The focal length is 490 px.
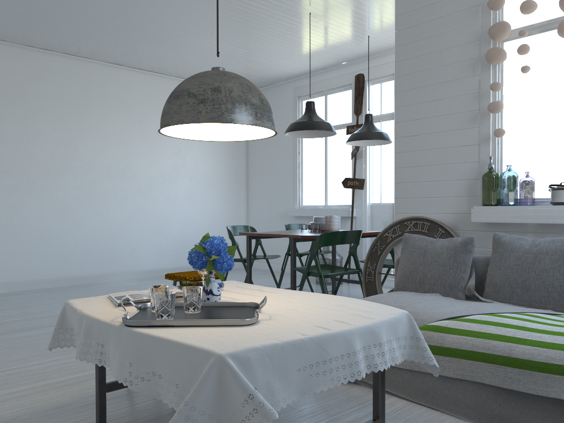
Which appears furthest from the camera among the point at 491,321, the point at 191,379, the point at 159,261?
the point at 159,261

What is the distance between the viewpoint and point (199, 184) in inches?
372

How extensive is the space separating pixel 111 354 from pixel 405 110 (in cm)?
363

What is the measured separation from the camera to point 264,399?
163 cm

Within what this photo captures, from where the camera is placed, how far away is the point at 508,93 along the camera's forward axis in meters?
4.07

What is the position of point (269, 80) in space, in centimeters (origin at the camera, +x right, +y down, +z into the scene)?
(-25, -267, 933)

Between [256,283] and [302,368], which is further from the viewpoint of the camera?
[256,283]

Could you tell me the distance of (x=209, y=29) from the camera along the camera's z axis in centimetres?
668

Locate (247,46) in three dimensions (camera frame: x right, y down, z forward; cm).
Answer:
(-53, -263, 738)

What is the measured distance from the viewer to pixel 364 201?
8.01 meters

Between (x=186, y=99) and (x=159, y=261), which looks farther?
(x=159, y=261)

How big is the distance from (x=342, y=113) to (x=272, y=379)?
281 inches

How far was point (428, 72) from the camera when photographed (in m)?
4.52

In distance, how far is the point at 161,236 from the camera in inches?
351

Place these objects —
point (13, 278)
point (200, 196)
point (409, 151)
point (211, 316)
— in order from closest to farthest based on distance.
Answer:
1. point (211, 316)
2. point (409, 151)
3. point (13, 278)
4. point (200, 196)

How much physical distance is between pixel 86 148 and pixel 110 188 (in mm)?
750

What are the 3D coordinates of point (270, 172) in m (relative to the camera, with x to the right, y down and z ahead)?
(-0.22, -0.95, 9.70)

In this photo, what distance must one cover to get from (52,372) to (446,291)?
2.99m

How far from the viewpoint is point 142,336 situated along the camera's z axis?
1.93 meters

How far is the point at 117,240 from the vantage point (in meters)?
8.34

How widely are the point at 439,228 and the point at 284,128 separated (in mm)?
5519

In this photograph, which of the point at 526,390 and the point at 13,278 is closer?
the point at 526,390

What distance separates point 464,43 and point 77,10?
4610 mm
